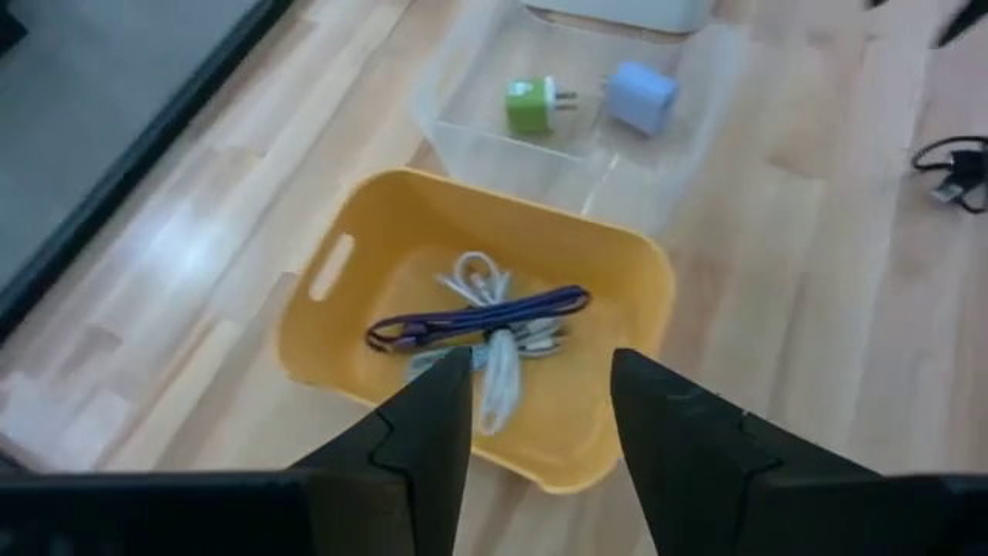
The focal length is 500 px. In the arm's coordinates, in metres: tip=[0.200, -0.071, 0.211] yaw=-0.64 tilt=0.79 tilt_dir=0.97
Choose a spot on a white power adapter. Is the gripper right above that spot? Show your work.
White power adapter: pixel (639, 91)
Going straight down, the gripper lands at: (532, 463)
Gap right in the image ≈ 0.087 m
Gap up in the image ≈ 0.255 m
Image right, in the arm's axes = (cos(yaw), sin(yaw)) = (cos(-0.64), sin(-0.64)) = (0.802, -0.597)
Image up, in the arm's axes = (-sin(yaw), cos(yaw)) = (0.597, 0.802)
Move = gap right × image right + gap up × image up = 0.087 × (0.802, -0.597) + 0.255 × (0.597, 0.802) = (0.222, 0.153) m
Goal = tip + move = (0.200, -0.071) + (0.222, 0.153) = (0.422, 0.082) m
Distance to move = √(0.222² + 0.153²) = 0.270 m
Lined up (within 0.02 m)? 0.270 ≥ 0.02, so no
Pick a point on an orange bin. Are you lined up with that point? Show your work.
Orange bin: pixel (417, 218)
Going straight down, the gripper lands at: (532, 463)
Gap right in the image ≈ -0.077 m
Gap up in the image ≈ 0.163 m
Image right, in the arm's axes = (cos(yaw), sin(yaw)) = (cos(-0.64), sin(-0.64)) = (0.802, -0.597)
Image up, in the arm's axes = (-sin(yaw), cos(yaw)) = (0.597, 0.802)
Move = gap right × image right + gap up × image up = -0.077 × (0.802, -0.597) + 0.163 × (0.597, 0.802) = (0.036, 0.177) m
Goal = tip + move = (0.200, -0.071) + (0.036, 0.177) = (0.236, 0.106) m
Distance to move = √(0.036² + 0.177²) = 0.181 m
Lined up (within 0.02 m)? 0.181 ≥ 0.02, so no
